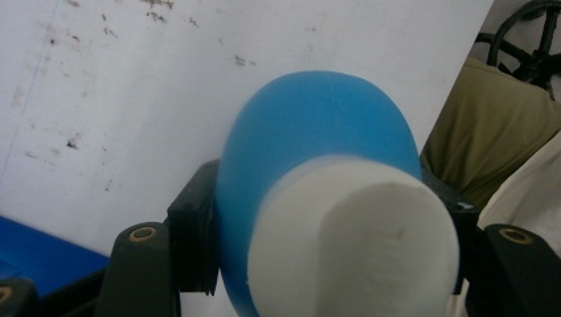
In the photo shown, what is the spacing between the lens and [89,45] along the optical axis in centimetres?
21.1

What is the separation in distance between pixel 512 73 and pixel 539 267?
1.074 metres

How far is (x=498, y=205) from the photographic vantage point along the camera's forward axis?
355mm

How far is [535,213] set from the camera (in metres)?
0.337

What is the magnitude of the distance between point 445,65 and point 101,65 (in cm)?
26.6

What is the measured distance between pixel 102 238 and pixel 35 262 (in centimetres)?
4.3

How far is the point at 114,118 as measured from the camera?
21.8 centimetres

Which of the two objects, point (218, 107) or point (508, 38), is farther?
point (508, 38)

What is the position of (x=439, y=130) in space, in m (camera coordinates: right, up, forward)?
(0.209, 0.038, 0.376)

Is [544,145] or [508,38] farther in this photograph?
[508,38]

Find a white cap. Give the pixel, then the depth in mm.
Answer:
(357, 238), 54 mm

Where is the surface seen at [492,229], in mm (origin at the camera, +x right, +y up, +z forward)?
(52, -17, 70)

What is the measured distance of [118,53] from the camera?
0.212 meters

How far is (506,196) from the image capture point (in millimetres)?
354

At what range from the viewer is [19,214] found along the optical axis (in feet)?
0.733

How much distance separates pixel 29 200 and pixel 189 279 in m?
0.226

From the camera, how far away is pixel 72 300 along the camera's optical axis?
6.2 centimetres

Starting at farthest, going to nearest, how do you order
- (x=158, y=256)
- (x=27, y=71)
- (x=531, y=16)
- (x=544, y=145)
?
(x=531, y=16)
(x=544, y=145)
(x=27, y=71)
(x=158, y=256)
